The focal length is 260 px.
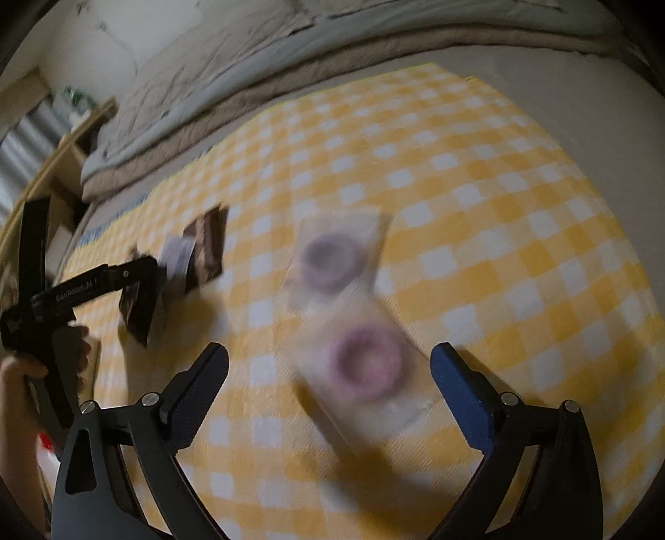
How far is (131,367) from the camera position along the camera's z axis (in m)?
0.20

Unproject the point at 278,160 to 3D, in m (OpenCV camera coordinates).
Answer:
(-0.051, -0.117, 0.248)

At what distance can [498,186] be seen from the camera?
0.14 metres

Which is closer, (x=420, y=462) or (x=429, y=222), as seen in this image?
(x=420, y=462)

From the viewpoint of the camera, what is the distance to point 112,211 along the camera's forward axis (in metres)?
0.52

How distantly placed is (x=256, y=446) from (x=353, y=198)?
18.1cm

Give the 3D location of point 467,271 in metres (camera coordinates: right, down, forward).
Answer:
(0.078, 0.000, 0.128)

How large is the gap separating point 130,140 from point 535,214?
2.750 ft

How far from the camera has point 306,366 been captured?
0.14 metres

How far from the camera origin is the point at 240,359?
15.6 cm

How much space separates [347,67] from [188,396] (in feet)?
1.79

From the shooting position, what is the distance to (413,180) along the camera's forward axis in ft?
0.56

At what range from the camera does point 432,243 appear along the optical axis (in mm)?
144

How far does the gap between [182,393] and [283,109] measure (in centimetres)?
34.3

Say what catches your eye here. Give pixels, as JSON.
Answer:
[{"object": "purple ring", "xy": [333, 258]}, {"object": "pink ring-shaped doughnut", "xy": [366, 366]}]

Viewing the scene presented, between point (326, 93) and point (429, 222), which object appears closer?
point (429, 222)

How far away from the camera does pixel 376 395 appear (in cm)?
11.6

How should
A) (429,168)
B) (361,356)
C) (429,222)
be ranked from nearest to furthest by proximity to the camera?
(361,356), (429,222), (429,168)
